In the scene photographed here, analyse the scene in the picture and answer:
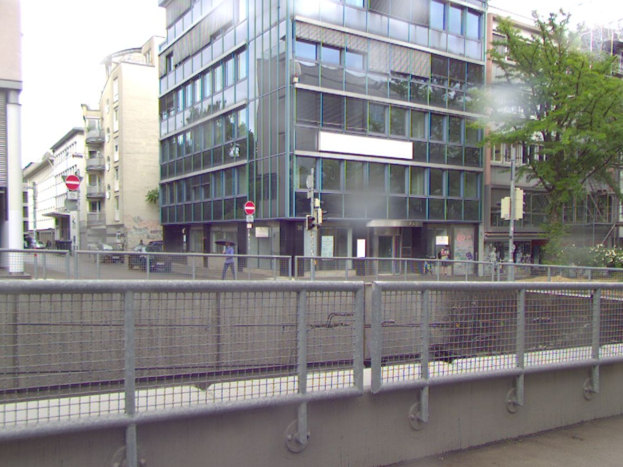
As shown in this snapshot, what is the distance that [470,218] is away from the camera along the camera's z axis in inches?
1423

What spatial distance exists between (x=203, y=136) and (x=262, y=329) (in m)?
25.2

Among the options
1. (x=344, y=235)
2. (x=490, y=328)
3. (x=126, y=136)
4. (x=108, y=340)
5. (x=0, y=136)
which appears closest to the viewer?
(x=490, y=328)

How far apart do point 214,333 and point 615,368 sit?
8.00 meters

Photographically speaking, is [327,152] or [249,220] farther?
[327,152]

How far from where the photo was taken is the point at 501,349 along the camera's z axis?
4.47 m

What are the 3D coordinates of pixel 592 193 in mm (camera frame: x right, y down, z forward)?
(19608, -2656, 41812)

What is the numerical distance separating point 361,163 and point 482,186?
10187 millimetres

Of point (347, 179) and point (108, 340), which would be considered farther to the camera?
point (347, 179)

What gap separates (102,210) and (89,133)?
7738 millimetres

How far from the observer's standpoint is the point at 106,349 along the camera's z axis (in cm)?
1036

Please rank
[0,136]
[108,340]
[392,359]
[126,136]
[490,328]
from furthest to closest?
[126,136], [0,136], [392,359], [108,340], [490,328]

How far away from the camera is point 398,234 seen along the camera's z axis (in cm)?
3282

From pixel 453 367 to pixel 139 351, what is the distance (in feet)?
30.4

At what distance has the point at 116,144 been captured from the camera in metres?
52.9

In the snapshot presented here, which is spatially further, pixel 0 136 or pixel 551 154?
pixel 551 154

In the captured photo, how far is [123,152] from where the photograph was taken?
51726 mm

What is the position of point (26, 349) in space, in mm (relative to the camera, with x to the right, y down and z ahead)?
(-5027, 1963, 9468)

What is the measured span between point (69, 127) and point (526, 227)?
2208 inches

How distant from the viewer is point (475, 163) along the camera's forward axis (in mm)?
35685

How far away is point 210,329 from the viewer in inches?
458

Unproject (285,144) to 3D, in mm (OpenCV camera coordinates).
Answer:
(-1262, -4114, 27244)

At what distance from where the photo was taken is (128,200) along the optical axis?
170ft
